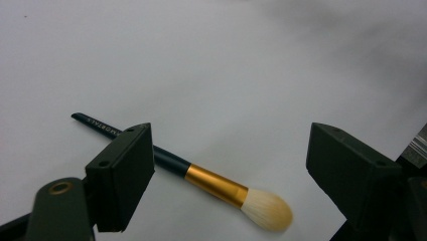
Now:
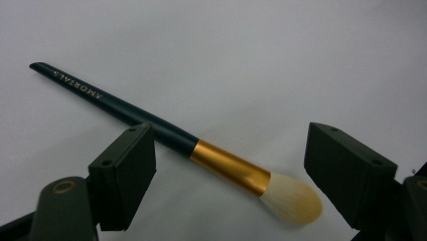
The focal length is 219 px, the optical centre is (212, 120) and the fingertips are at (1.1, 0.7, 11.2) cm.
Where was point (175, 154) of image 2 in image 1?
[173, 176]
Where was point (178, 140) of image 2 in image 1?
[175, 164]
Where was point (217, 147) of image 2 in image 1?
[205, 169]
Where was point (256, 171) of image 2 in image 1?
[236, 186]
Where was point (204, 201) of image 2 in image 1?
[196, 214]
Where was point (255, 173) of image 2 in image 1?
[236, 188]
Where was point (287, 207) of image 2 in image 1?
[262, 213]
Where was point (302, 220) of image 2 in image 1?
[277, 226]
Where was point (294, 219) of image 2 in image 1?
[269, 224]
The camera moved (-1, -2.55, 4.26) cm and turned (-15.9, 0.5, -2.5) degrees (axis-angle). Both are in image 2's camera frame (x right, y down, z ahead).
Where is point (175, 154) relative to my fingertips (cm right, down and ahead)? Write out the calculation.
Same point in image 1: (173, 176)
Lens distortion: small
Corrected for the turn = (173, 176) rotated by (15.9, -0.5, 2.5) degrees = (171, 112)
Parallax in y = 112 - 154 = -42 px
Pixels from centre = 112 - 120 = -8 px
Depth = (focal length * move down - pixels from centre * move ahead) / parallax = (219 * (-2.55) - (-8) * 4.26) / (-42) = (-558.45 - (-34.08)) / (-42) = -524.37 / (-42) = 12.5 cm
Right of the camera = (x - centre x) * depth / focal length = (175 - 212) * 12.5 / 219 = -2.1 cm
Down from the camera = (y - centre y) * depth / focal length = (154 - 120) * 12.5 / 219 = 1.9 cm
From the fingertips = (right, down, depth) - fingertips = (-2.1, 1.9, 12.5) - (1.1, 0.7, 11.2) = (-3.2, 1.2, 1.3) cm
Between the fingers? maybe
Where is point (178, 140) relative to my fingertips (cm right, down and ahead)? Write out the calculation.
Same point in image 1: (175, 164)
Lens distortion: small
Corrected for the turn = (175, 164) rotated by (15.9, -0.5, 2.5) degrees = (173, 101)
Parallax in y = 101 - 140 = -39 px
Pixels from centre = 101 - 120 = -19 px
Depth = (focal length * move down - pixels from centre * move ahead) / parallax = (219 * (-2.55) - (-19) * 4.26) / (-39) = (-558.45 - (-80.94)) / (-39) = -477.51 / (-39) = 12.2 cm
Right of the camera = (x - centre x) * depth / focal length = (178 - 212) * 12.2 / 219 = -1.9 cm
Down from the camera = (y - centre y) * depth / focal length = (140 - 120) * 12.2 / 219 = 1.1 cm
From the fingertips = (right, down, depth) - fingertips = (-1.9, 1.1, 12.2) - (1.1, 0.7, 11.2) = (-3.0, 0.4, 1.0) cm
Between the fingers? maybe
